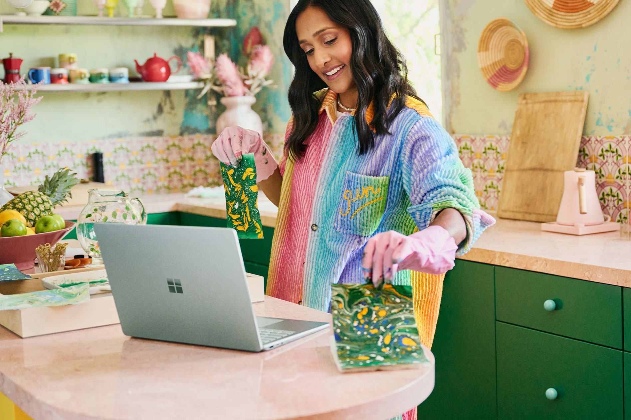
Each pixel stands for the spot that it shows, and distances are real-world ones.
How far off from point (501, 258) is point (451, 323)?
317mm

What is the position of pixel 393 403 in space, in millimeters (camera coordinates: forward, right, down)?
(867, 99, 245)

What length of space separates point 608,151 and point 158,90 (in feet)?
9.27

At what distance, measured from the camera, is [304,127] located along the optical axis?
5.89 feet

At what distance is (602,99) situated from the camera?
2.38 metres

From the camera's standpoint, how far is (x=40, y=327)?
118cm

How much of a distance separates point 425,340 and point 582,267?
0.53 m

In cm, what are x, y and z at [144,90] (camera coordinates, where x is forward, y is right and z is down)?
(422, -105, -74)

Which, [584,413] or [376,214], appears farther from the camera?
[584,413]

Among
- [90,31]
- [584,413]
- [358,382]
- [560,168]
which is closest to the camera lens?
[358,382]

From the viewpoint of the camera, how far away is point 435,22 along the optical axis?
10.5 ft

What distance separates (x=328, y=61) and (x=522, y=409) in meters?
1.20

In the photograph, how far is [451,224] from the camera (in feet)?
4.27

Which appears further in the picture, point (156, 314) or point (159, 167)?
point (159, 167)

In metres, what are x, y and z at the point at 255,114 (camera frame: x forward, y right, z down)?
(4.18, -0.36, -0.58)

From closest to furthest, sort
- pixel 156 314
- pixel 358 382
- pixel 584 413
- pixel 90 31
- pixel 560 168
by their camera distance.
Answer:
pixel 358 382 < pixel 156 314 < pixel 584 413 < pixel 560 168 < pixel 90 31

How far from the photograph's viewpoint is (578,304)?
187 centimetres

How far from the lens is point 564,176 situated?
2389mm

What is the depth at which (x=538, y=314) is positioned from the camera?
199 centimetres

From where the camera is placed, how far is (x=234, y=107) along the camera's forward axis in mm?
4133

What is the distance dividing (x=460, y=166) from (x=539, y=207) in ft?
4.08

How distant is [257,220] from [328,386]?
758mm

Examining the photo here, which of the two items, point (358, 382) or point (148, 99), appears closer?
point (358, 382)
